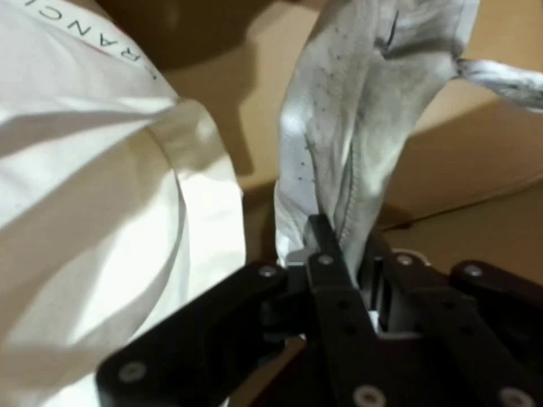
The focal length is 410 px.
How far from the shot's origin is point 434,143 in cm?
33.2

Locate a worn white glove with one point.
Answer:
(352,125)

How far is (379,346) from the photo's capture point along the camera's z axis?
3.33 inches

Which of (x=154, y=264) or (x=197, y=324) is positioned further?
(x=154, y=264)

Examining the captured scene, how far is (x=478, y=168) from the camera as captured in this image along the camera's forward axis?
13.50 inches

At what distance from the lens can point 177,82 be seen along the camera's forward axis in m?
0.292

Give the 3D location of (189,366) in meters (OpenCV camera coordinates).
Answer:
(-0.017, 0.034, 0.086)

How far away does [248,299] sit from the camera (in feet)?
0.351

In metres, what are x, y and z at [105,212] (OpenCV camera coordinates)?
(-0.068, 0.004, 0.169)

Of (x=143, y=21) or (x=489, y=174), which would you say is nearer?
(x=143, y=21)

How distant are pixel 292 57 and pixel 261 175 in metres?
0.090

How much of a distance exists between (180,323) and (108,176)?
0.310ft

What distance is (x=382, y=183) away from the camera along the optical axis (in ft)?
0.486

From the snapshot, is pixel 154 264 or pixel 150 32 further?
pixel 150 32

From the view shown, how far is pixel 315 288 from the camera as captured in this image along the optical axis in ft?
0.354

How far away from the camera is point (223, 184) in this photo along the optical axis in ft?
0.718

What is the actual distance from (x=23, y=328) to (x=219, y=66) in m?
0.212

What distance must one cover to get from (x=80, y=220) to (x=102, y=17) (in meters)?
0.137
